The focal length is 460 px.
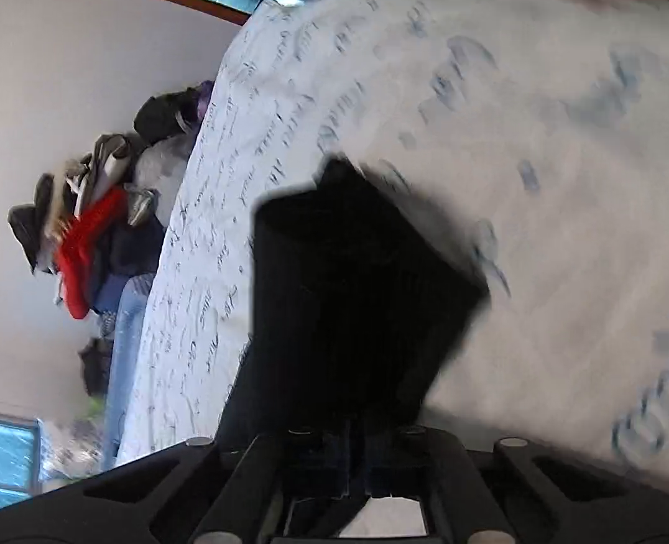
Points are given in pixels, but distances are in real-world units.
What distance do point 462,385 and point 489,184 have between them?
5.5 centimetres

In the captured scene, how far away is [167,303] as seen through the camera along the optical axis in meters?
0.61

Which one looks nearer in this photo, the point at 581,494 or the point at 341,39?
the point at 581,494

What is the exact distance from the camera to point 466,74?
137 mm

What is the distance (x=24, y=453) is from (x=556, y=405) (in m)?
3.34

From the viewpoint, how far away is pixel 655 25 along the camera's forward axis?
3.41 inches

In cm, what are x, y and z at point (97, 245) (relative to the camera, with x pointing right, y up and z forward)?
(-110.6, 13.8, 197.4)

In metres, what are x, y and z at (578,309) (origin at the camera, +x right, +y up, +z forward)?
(0.053, -0.008, 0.092)

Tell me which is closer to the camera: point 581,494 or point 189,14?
point 581,494

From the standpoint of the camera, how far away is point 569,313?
0.09 m

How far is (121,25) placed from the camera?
81.27 inches

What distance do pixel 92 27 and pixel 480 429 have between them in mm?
2704

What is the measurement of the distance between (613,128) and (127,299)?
138.0 centimetres

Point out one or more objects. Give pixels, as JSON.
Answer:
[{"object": "black fabric", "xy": [355, 280]}]

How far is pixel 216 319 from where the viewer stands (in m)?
0.36

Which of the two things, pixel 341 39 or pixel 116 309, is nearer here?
pixel 341 39

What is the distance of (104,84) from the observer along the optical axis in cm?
219.1

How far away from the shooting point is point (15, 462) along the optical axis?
7.619ft
